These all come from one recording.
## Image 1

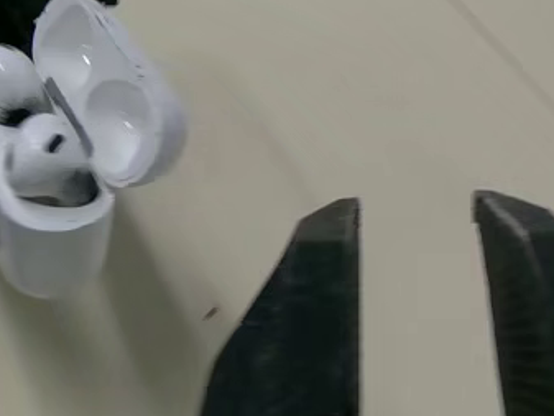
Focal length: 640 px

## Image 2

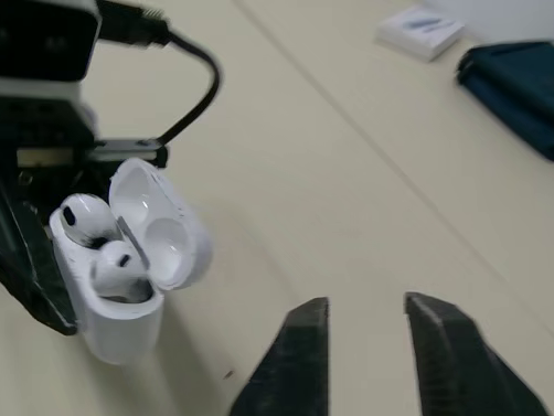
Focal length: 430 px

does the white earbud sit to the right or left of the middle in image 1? left
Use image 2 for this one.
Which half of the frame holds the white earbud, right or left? left
